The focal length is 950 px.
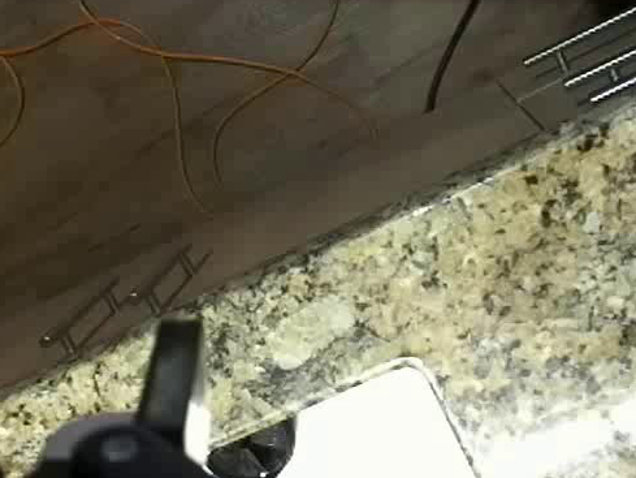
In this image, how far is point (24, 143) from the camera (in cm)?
148.6

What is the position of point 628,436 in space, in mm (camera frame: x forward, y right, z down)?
(599, 194, 124)

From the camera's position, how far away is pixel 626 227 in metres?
0.569

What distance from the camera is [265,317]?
23.81 inches

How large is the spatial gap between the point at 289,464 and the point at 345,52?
888 mm

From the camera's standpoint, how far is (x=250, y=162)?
4.774 ft

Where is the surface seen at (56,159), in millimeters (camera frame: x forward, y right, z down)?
(1486, -410, -124)

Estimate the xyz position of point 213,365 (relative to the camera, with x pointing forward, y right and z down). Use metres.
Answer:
(0.616, -0.068, 0.082)

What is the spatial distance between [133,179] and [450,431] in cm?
96.9

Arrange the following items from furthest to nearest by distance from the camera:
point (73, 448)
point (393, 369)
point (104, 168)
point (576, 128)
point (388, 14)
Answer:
1. point (104, 168)
2. point (388, 14)
3. point (393, 369)
4. point (576, 128)
5. point (73, 448)

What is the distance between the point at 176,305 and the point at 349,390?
13.2 centimetres

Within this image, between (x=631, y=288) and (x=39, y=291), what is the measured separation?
3.749ft

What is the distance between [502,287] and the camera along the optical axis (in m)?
0.585

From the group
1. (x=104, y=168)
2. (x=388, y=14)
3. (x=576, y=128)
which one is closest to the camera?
(x=576, y=128)

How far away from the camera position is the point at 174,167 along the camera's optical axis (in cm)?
146.8

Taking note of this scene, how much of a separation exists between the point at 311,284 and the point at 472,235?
104mm

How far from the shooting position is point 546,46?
137.2 centimetres

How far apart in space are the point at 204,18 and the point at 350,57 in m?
0.224

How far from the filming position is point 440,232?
0.581 m

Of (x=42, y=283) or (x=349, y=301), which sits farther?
(x=42, y=283)

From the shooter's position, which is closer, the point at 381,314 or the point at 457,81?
the point at 381,314

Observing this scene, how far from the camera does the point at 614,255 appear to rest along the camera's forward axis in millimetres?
574
